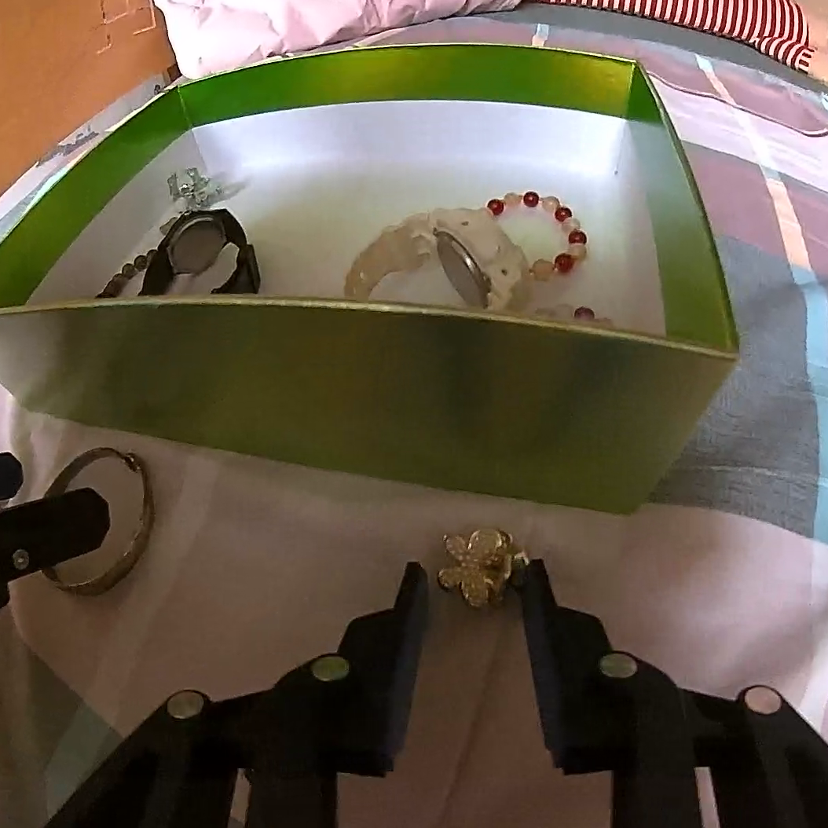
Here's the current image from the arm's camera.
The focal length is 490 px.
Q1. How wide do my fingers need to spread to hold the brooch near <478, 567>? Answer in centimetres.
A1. Looks like 2 cm.

